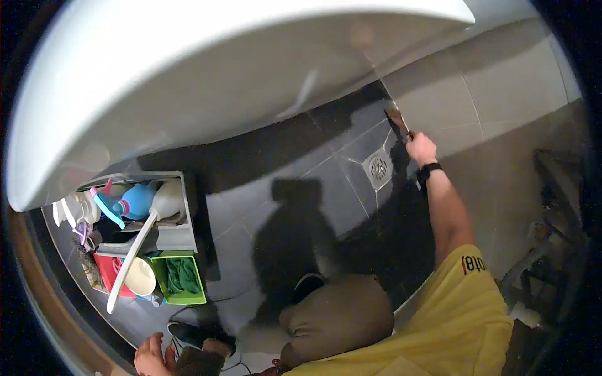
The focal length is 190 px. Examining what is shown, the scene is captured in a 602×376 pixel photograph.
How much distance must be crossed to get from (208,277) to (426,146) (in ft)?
2.189

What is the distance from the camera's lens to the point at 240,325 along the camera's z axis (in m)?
0.481

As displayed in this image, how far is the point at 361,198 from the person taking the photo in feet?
1.778

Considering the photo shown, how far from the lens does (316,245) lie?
0.516 m

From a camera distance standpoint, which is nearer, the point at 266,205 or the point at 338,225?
the point at 266,205

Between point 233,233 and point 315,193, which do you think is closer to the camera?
point 233,233

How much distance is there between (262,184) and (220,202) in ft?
0.373

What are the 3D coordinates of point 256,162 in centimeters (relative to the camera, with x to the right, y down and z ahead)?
(-10.9, -6.2, 45.4)

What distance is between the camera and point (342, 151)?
0.512m

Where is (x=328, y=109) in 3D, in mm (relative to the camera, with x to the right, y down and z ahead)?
(71, -210, 483)

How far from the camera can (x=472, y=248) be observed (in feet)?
0.658

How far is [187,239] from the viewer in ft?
1.029

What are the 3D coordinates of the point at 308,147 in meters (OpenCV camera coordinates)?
(0.016, -0.104, 0.482)

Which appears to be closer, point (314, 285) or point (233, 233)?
point (233, 233)

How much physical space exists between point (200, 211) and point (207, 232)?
5.4 cm

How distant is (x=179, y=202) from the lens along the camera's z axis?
1.029 feet

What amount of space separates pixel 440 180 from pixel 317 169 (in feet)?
1.004

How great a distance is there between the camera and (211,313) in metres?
0.442

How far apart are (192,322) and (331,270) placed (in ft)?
1.566

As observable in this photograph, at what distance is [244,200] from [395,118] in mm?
526

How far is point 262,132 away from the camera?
0.445 meters
